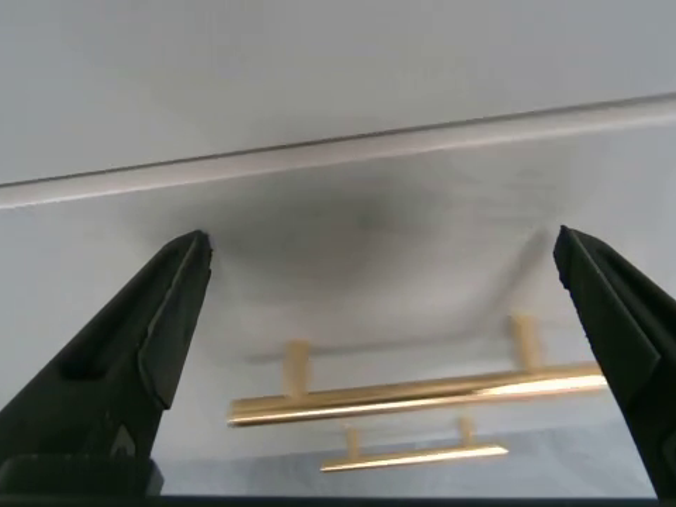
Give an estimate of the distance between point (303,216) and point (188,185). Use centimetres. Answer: 3.1 centimetres.
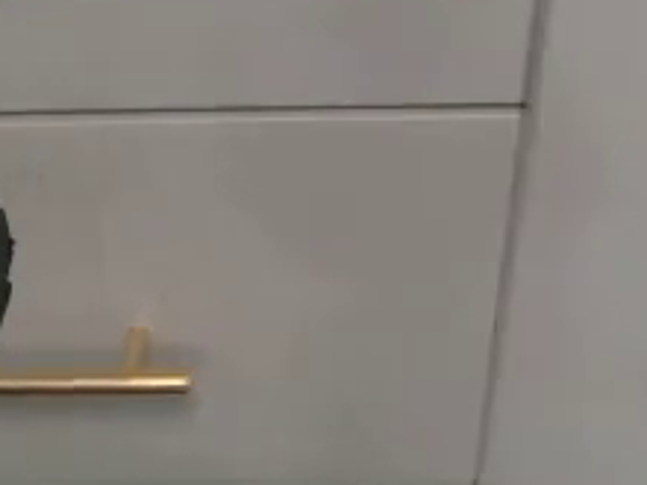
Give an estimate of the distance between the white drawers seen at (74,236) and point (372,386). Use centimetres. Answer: 16.3 centimetres.
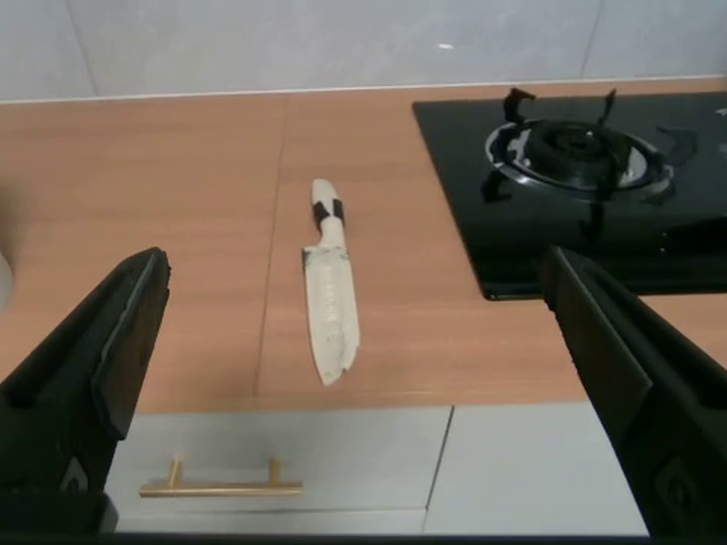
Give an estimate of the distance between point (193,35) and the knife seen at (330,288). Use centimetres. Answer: 54.6 centimetres.
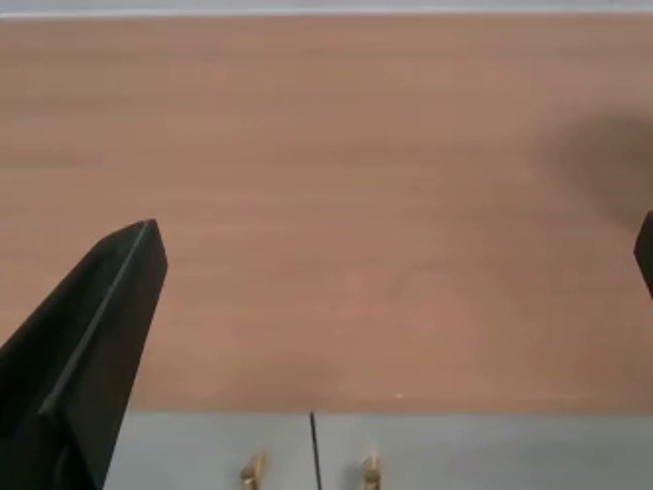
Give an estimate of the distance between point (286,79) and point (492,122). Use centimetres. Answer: 22.0 centimetres.
